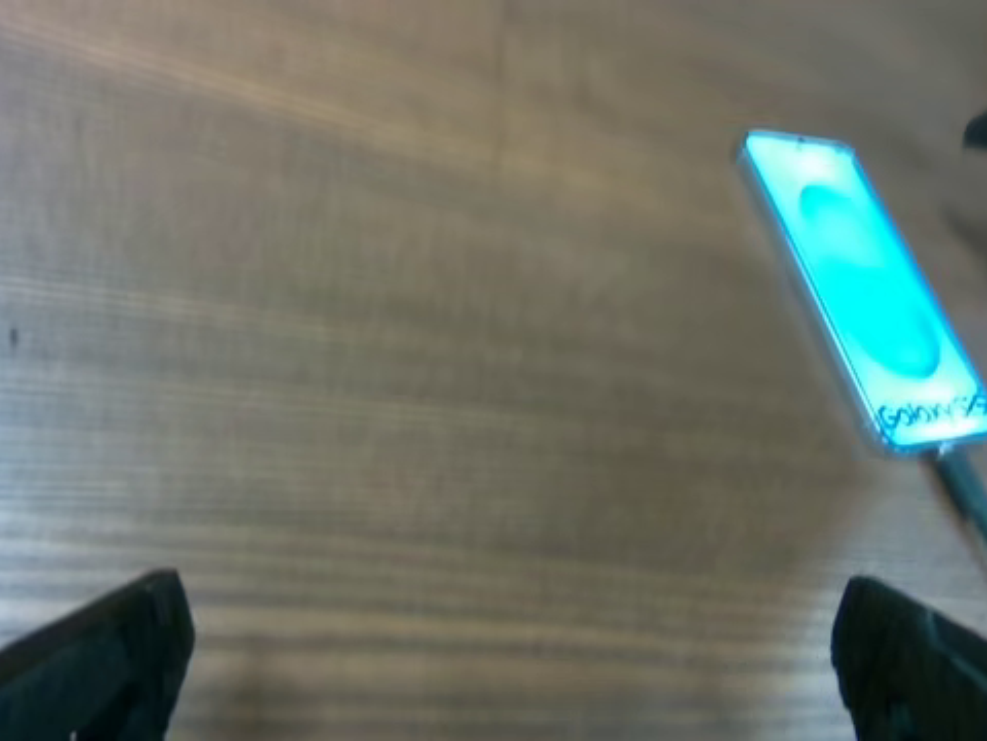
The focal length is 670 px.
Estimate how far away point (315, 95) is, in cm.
20.2
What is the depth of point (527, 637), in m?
0.153
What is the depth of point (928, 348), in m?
0.263
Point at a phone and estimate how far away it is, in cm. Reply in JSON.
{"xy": [922, 398], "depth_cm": 24.9}
